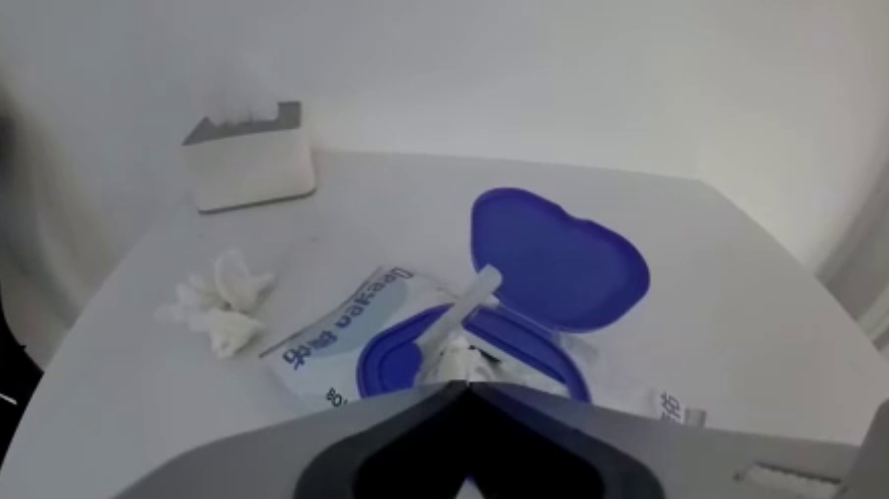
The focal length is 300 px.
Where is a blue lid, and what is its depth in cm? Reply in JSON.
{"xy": [570, 273], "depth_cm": 16.4}
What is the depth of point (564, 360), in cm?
13.0
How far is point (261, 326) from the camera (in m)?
0.163
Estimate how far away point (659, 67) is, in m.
0.346
